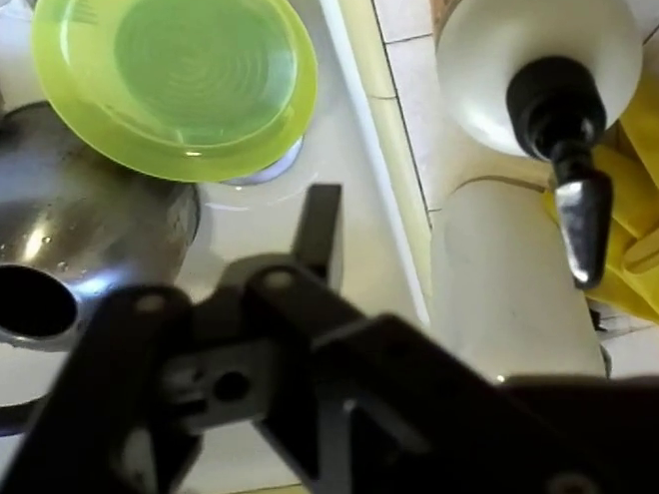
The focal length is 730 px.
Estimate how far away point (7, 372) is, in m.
0.699
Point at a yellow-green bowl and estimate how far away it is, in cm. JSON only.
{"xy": [170, 43], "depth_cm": 49.5}
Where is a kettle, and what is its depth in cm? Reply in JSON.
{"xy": [59, 230], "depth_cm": 52.7}
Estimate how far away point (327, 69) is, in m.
0.540
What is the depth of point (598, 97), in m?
0.213
